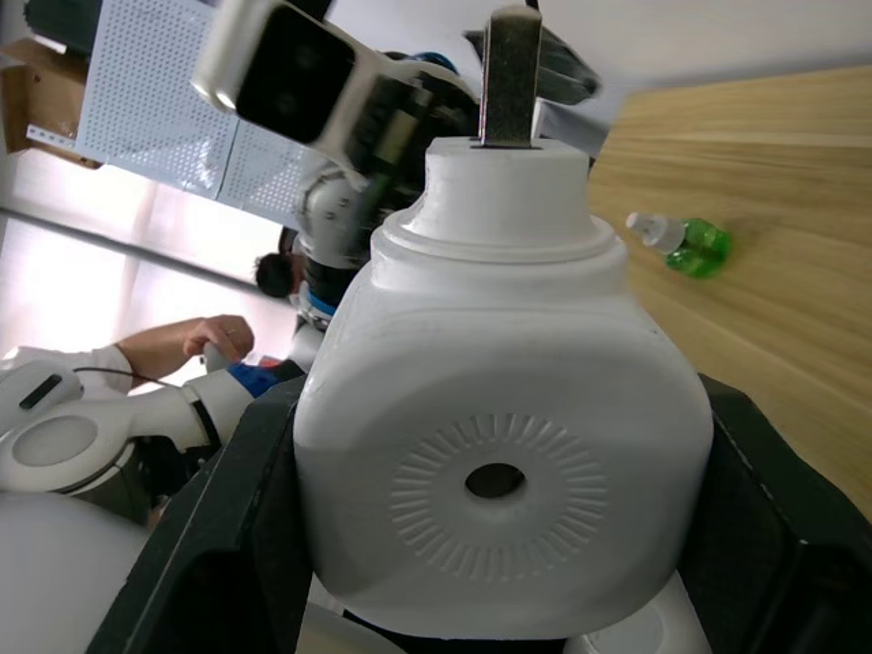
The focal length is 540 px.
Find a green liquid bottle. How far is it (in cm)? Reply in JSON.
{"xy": [695, 245], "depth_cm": 40.1}
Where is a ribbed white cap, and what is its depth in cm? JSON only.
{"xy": [661, 232], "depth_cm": 39.7}
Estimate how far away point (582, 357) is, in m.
0.064
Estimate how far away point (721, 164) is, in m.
0.456
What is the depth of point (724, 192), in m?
0.441
